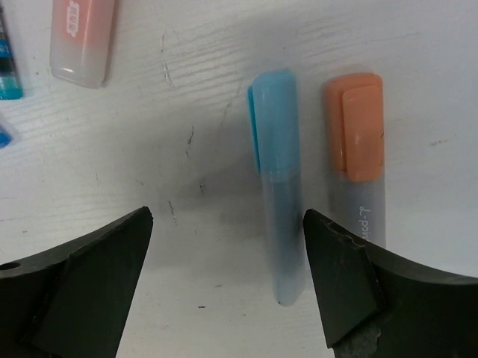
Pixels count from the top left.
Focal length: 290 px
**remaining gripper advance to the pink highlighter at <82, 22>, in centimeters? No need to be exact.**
The approach-axis offset between the TCP and the pink highlighter at <82, 22> is 5 centimeters.

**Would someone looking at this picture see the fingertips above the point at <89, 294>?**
Yes.

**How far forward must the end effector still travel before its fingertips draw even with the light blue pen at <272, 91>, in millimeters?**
Looking down the gripper's axis, the fingertips are behind the light blue pen at <272, 91> by 28 millimeters.

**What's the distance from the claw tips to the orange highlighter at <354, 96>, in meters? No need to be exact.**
The Euclidean distance from the gripper fingertips to the orange highlighter at <354, 96> is 0.08 meters.

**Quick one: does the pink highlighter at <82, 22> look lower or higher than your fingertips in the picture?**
In the picture, the pink highlighter at <82, 22> appears higher than the fingertips.

